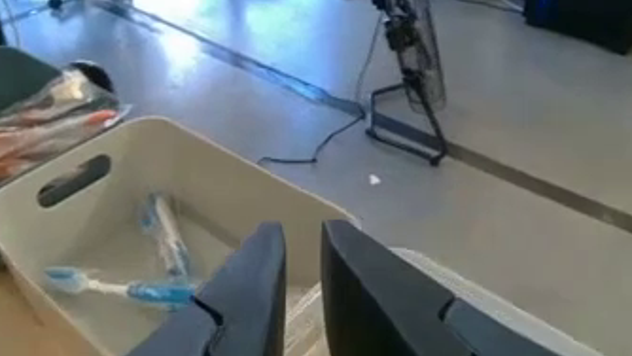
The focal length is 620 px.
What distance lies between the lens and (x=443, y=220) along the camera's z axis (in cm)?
172.0

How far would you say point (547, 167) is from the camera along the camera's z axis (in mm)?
1920

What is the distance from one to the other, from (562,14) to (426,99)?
1.191 meters

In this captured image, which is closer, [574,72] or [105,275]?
[105,275]

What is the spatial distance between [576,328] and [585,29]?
1.584m

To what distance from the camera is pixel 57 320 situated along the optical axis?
1.063 feet

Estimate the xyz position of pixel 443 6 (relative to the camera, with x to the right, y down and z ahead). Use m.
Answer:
(0.597, -0.813, 2.918)

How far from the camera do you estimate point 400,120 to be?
6.882 ft

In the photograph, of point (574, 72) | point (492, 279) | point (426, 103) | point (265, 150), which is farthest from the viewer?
point (574, 72)

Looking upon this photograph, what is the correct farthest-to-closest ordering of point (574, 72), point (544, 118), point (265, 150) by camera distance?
1. point (574, 72)
2. point (544, 118)
3. point (265, 150)

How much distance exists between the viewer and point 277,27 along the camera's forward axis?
8.939 ft

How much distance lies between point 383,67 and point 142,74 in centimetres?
95.6

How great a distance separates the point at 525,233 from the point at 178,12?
195.3 cm

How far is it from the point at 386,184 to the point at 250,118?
567mm

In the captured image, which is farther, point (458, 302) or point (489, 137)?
point (489, 137)

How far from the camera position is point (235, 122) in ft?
6.948

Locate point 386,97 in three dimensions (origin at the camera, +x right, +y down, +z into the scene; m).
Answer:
(0.249, -0.292, 2.229)

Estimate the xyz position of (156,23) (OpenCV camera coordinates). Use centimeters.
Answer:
(-75.8, -73.0, 279.6)

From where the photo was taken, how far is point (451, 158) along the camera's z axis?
1.950 m

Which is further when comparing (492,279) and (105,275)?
(492,279)

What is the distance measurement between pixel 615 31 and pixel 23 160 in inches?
101.37

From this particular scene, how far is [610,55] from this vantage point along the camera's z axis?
8.212 ft

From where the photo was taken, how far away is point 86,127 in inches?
16.54
